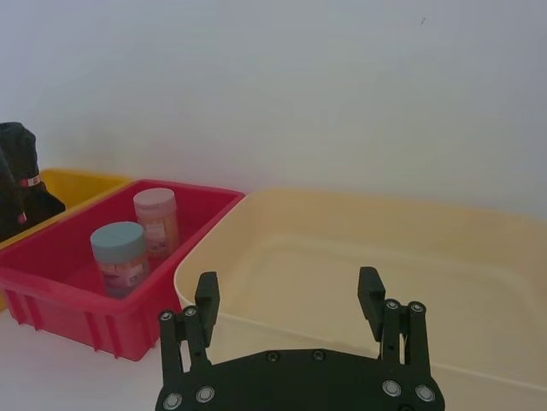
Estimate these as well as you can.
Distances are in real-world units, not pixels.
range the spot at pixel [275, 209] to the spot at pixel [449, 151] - 23.1 centimeters.
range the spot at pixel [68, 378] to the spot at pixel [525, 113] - 52.1 centimeters.
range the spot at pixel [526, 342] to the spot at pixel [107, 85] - 58.9 centimeters.
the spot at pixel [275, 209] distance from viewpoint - 46.6 centimeters.
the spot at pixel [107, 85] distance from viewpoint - 48.3 centimeters.
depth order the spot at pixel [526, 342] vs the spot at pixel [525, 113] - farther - The spot at pixel [525, 113].
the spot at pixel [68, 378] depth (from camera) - 28.5 centimeters.
